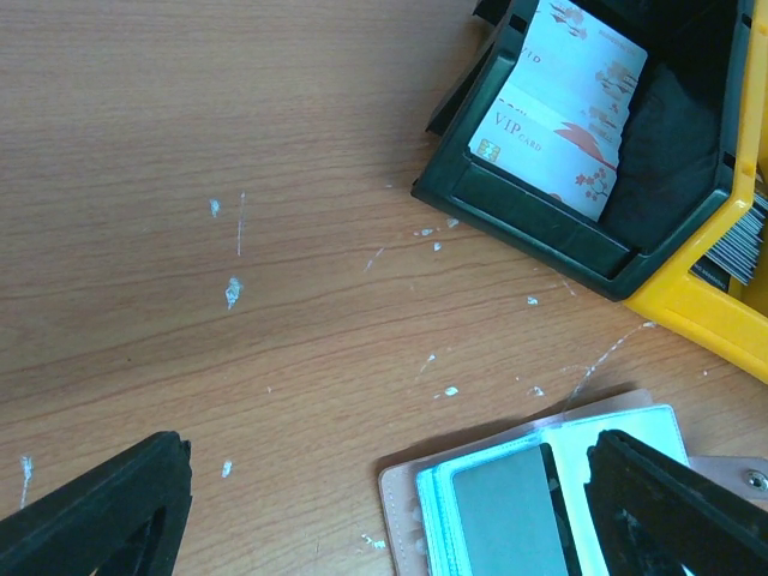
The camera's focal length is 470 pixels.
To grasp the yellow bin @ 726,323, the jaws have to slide right.
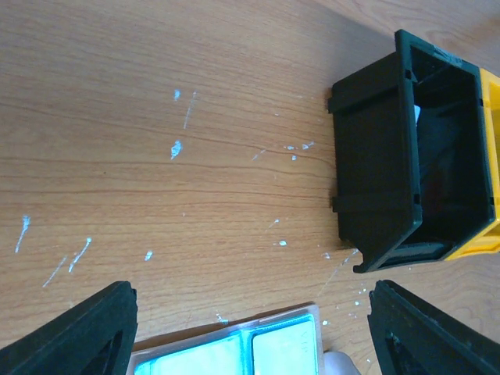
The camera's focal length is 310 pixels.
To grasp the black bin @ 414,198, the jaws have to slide right.
